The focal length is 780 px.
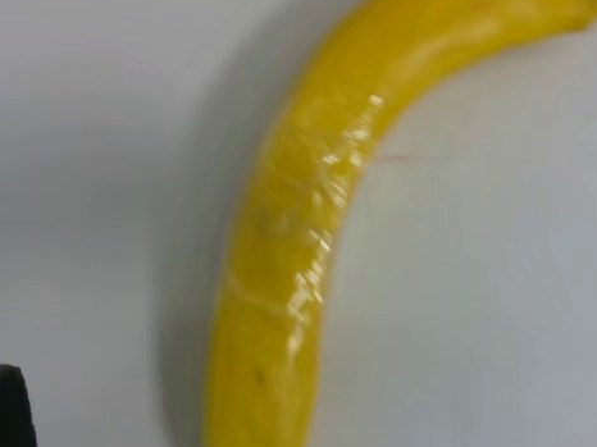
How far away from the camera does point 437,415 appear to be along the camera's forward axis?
213 millimetres

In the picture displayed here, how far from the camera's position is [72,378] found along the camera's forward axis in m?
0.21

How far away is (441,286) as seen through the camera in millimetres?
211

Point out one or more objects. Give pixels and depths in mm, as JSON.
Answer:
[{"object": "banana", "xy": [314, 215], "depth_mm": 191}]

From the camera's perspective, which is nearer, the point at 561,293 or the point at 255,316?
the point at 255,316

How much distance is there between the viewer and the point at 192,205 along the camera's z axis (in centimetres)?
20.7

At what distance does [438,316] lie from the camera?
0.21 metres

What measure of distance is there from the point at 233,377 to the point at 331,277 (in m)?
0.04

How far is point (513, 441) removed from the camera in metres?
0.21

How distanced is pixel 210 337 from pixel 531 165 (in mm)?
97

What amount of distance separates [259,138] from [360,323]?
0.06 meters

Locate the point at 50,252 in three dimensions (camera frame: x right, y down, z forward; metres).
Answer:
(-0.064, 0.008, 0.206)

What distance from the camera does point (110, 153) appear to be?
0.675 feet

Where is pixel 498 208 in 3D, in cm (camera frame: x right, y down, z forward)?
(5.5, -0.4, 21.1)

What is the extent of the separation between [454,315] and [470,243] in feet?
0.07

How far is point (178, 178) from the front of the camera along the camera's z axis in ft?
0.68
